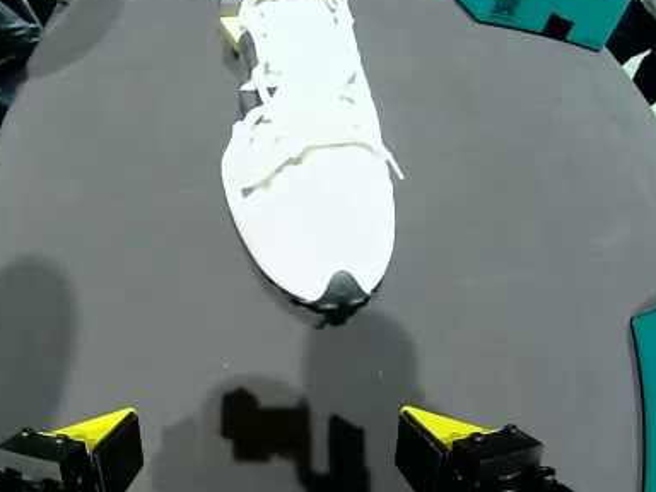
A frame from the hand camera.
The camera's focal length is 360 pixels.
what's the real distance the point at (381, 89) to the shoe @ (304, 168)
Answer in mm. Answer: Somewhere around 170 mm.
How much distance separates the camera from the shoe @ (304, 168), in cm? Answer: Estimated at 20.1 cm.
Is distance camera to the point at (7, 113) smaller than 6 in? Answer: No.
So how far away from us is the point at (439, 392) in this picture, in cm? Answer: The depth is 21.8 cm.
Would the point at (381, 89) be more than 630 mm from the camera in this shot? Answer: No.
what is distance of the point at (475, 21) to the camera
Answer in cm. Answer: Approximately 39.8 cm.
